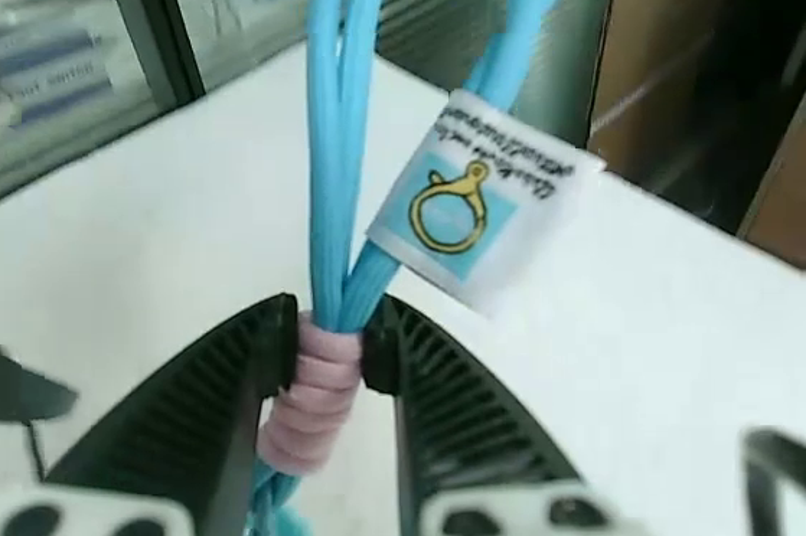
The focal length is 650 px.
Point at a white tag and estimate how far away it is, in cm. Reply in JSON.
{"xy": [480, 195], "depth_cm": 11.6}
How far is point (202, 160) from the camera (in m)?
0.61
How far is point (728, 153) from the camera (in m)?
1.42
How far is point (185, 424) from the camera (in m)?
0.10
